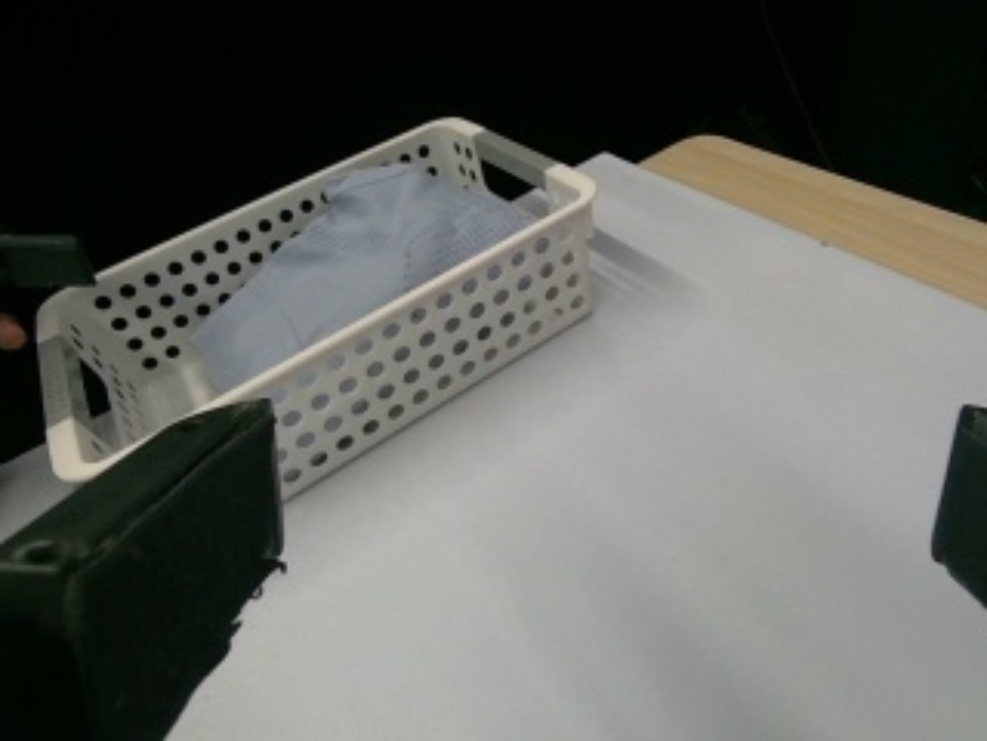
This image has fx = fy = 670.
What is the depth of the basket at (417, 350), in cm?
28.9
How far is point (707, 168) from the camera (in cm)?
51.9
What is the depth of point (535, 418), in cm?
33.2
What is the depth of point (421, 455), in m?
0.329
